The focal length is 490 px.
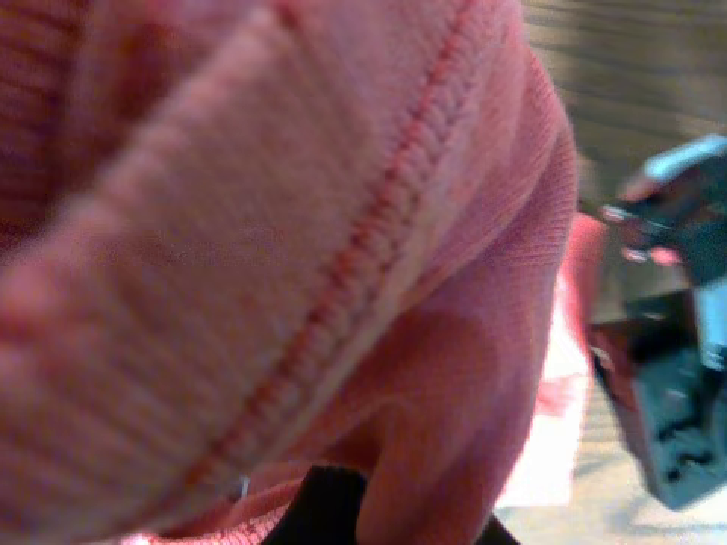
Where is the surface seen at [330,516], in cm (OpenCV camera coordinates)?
(-0.4, 3.0, 6.0)

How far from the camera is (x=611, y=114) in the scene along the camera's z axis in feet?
0.87

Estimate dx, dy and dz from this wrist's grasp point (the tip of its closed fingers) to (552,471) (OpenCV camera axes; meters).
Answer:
(0.102, 0.078, 0.176)

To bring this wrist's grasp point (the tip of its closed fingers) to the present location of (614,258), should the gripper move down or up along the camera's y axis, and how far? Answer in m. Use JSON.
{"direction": "up", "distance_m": 0.042}

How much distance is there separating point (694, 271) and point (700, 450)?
0.239ft

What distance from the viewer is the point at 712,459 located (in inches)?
7.14

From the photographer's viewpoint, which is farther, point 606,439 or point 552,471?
point 606,439

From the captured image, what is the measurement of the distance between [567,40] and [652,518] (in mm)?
303

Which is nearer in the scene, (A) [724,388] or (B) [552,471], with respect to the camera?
(A) [724,388]

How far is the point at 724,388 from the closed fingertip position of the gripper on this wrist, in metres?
0.14

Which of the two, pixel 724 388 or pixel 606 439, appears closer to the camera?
pixel 724 388

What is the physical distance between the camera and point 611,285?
0.921 feet

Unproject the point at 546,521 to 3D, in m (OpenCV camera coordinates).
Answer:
(0.113, 0.155, 0.298)

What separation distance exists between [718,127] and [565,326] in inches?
6.13

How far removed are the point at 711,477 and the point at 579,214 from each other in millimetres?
138

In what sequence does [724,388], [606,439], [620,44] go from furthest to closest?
[606,439] > [620,44] > [724,388]

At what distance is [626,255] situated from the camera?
27.8 centimetres

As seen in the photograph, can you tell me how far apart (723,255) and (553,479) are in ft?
0.54

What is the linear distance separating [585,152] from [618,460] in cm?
19.3

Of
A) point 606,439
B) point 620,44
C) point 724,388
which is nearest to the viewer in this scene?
point 724,388

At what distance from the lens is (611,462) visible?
0.30m

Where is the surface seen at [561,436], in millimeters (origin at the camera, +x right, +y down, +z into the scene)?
(110, 91, 267)

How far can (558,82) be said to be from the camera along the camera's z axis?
258mm

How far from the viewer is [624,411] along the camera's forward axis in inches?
7.43

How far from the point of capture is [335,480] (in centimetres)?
6.9

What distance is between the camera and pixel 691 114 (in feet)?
0.90
